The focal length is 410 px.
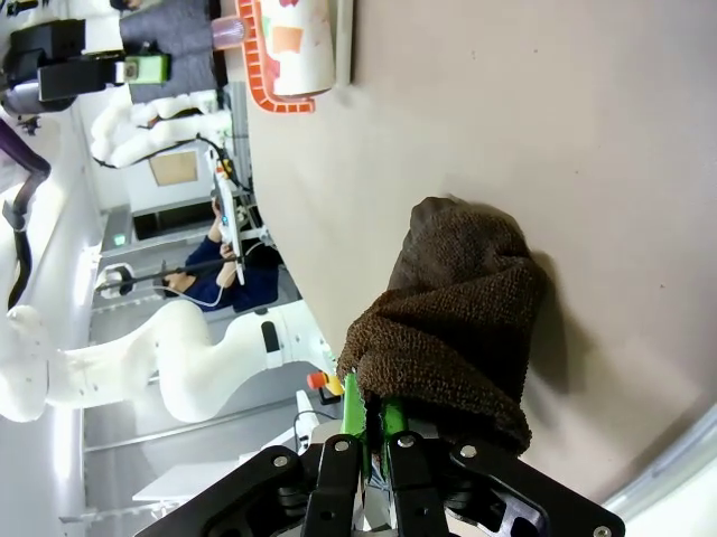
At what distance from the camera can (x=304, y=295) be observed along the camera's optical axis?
1.881 ft

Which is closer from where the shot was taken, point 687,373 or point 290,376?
point 687,373

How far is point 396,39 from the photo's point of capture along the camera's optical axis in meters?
0.210

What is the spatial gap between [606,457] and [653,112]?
0.129 metres

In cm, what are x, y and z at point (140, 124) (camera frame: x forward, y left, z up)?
(188.1, 115.9, 81.0)

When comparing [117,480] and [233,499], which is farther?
[117,480]

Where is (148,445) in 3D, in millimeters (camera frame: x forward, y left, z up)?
(2911, 1741, -1422)

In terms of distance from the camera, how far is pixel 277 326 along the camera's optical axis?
0.721 meters

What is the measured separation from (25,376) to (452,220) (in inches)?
27.45

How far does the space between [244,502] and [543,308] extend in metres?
0.135

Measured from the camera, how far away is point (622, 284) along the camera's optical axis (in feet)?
0.391

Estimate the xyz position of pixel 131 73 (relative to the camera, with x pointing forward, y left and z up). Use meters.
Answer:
(0.259, 0.177, 0.159)

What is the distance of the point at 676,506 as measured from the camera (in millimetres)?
95

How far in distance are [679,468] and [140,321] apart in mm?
4285

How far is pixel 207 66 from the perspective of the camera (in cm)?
26.6

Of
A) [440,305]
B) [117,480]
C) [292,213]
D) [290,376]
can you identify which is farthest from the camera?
[290,376]

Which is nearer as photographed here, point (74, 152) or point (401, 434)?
point (401, 434)

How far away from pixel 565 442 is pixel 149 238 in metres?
5.302

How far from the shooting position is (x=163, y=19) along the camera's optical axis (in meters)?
0.245

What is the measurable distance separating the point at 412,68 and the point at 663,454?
217 mm

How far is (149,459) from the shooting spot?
281.5 cm

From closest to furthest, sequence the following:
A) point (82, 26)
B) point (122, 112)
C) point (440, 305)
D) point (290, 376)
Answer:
point (440, 305) < point (82, 26) < point (122, 112) < point (290, 376)

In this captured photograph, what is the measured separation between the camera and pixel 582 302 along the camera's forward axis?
0.451ft
